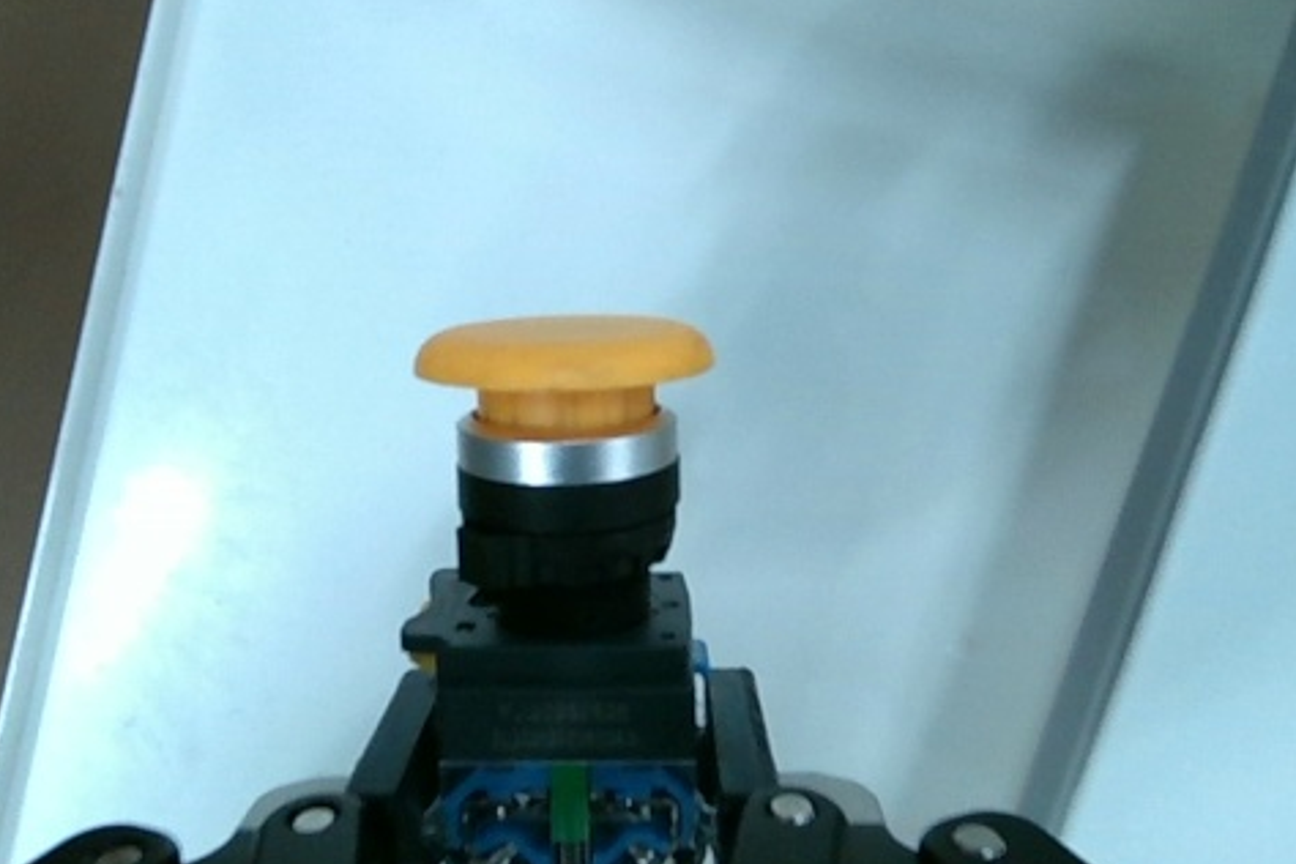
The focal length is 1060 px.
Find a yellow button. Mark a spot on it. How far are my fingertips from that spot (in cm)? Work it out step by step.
Where the fingertips would meet: at (576, 723), depth ≈ 16.4 cm
Yellow button: at (550, 375), depth ≈ 13.7 cm
Forward = object depth - fingertip depth = 13.7 - 16.4 = -2.7 cm
Right of the fingertips ≈ -0.1 cm
Down from the fingertips ≈ -5.5 cm
Total distance = sqrt(forward^2 + right^2 + down^2) = sqrt((-2.7)^2 + (-0.1)^2 + (-5.5)^2) = 6.1 cm
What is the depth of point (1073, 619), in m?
0.231
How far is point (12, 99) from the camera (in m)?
0.428
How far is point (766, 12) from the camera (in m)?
0.234
